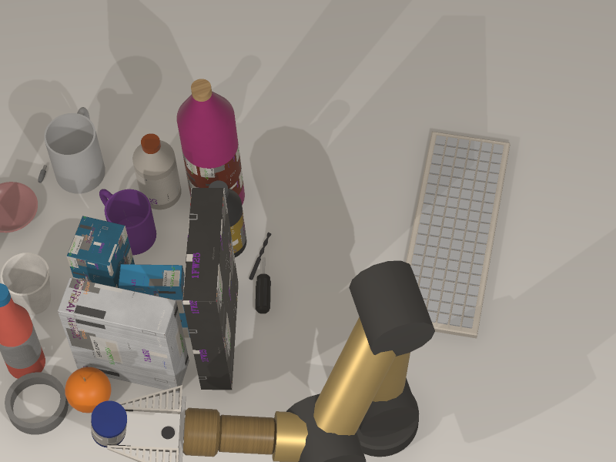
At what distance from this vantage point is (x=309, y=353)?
2.729 metres

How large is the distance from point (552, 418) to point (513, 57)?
666 millimetres

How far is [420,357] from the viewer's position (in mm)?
2718

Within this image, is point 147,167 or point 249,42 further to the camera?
point 249,42

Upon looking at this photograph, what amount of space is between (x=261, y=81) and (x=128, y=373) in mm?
591

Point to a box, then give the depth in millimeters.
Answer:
(125, 333), 2563 millimeters

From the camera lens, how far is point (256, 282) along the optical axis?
2780 mm

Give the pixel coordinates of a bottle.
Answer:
(157, 172)

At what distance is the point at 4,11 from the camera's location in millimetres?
3080

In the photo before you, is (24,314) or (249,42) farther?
(249,42)

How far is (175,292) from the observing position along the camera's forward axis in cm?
262.1

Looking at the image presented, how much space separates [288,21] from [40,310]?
680mm

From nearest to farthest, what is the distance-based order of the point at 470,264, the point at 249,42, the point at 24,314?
the point at 24,314 → the point at 470,264 → the point at 249,42

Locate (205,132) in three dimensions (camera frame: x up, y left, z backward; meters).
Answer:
(0.147, 0.153, -2.646)

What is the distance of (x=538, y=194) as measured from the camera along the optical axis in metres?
2.856

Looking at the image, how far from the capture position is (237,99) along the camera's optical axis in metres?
2.970

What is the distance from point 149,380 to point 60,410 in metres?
0.142

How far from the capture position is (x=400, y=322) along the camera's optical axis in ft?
7.542

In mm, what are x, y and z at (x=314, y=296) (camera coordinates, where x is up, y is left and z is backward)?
(-104, -10, -2778)
